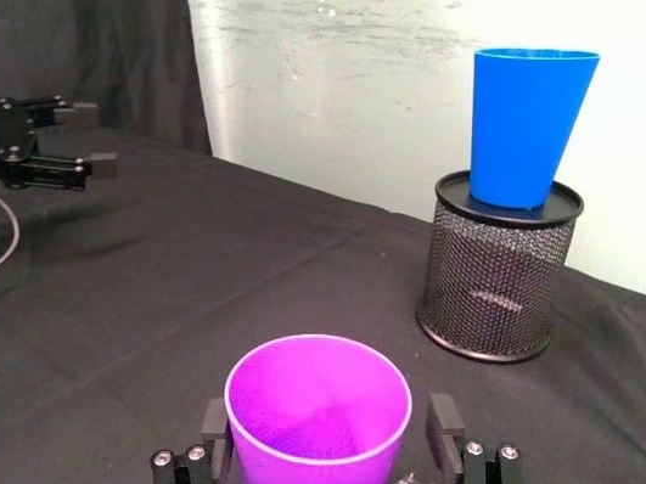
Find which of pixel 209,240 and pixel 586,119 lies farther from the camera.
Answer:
pixel 586,119
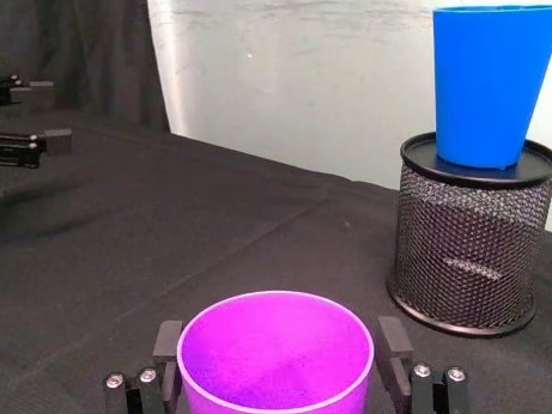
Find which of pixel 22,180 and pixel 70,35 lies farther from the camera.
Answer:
pixel 70,35
